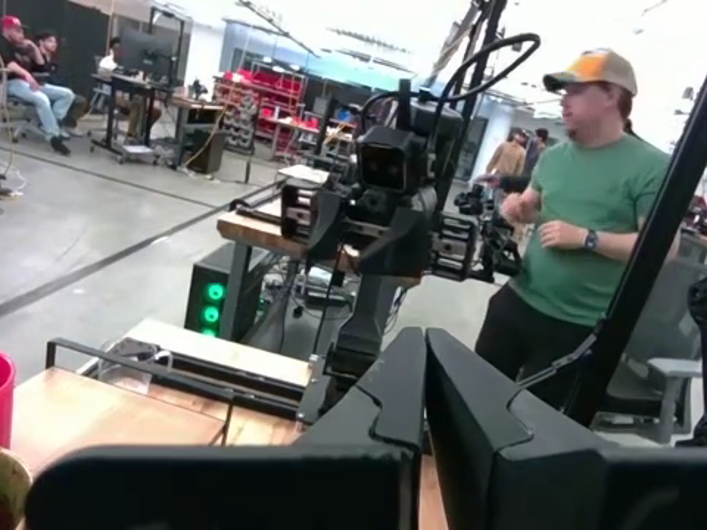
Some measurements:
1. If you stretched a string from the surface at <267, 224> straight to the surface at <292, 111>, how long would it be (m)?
3.59 m
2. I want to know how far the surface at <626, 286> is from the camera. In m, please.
0.65 m
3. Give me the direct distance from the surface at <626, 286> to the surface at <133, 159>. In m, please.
5.71 m
